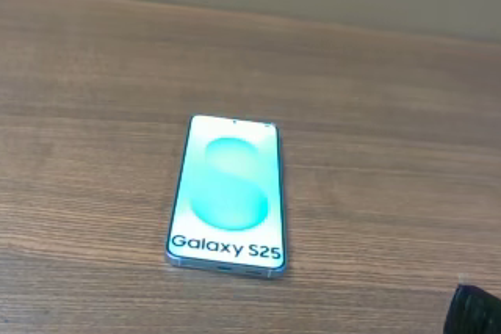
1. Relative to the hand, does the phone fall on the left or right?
right
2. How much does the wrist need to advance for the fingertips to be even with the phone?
184 mm
